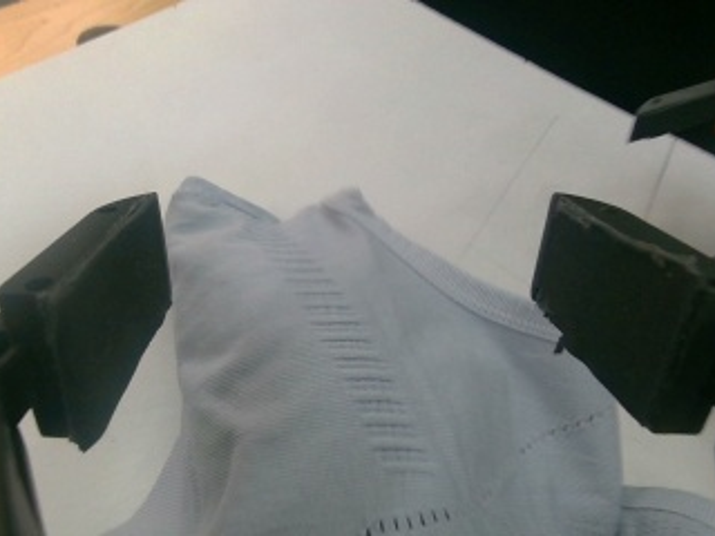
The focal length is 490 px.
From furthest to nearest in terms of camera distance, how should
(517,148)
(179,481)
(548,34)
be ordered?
(548,34) → (517,148) → (179,481)

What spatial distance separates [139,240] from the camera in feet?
0.28

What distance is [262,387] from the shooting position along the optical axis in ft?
0.45

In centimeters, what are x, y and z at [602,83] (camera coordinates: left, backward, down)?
(-38.3, -79.1, -29.0)

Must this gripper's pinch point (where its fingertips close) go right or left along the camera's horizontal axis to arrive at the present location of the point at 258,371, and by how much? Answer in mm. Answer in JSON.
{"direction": "left", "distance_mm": 25}

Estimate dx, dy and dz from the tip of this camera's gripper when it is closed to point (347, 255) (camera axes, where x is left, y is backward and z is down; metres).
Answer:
(0.000, -0.059, 0.000)

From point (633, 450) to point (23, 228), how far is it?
335 millimetres

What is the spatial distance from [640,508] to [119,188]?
0.936 feet

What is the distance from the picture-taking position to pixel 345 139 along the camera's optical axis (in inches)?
13.38

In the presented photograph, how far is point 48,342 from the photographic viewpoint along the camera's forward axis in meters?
0.07

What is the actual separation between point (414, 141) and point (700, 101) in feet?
0.54

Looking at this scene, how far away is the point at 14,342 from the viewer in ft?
0.21

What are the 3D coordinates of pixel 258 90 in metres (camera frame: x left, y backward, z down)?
(0.073, -0.347, -0.129)

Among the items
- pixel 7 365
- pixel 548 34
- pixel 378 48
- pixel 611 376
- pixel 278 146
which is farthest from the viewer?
pixel 548 34

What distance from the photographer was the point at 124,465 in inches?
7.50

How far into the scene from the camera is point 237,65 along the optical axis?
35.7 cm

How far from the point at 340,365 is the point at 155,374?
4.67 inches

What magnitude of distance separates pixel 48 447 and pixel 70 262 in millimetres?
159

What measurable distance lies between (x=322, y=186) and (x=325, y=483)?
0.708 feet

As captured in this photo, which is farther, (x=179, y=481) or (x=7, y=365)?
(x=179, y=481)

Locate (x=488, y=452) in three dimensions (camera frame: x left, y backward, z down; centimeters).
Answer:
(-4.2, -16.0, 6.0)

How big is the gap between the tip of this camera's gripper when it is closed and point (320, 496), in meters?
0.06

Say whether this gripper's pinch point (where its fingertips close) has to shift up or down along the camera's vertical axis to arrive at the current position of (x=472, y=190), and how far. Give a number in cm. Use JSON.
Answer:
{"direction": "up", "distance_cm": 4.9}

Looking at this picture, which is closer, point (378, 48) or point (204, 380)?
point (204, 380)

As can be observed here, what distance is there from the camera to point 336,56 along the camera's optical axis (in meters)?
0.39

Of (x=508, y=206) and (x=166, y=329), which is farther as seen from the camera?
(x=508, y=206)

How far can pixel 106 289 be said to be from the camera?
0.08 meters
